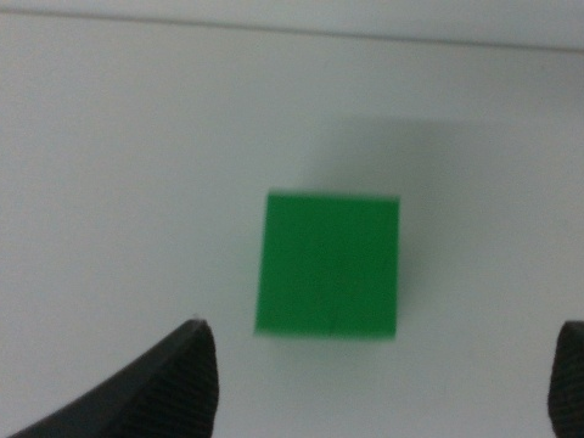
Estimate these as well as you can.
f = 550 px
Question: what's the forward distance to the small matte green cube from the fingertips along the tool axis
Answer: 8.4 cm

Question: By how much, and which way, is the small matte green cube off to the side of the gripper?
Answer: left by 1.5 cm

